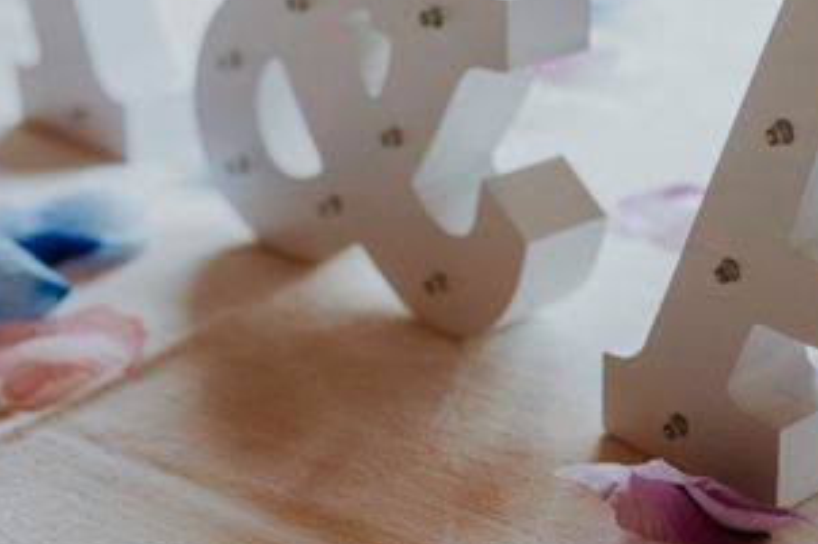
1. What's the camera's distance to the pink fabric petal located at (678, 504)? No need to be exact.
approx. 0.63 m
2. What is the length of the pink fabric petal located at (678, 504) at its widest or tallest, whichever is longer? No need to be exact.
approx. 0.05 m
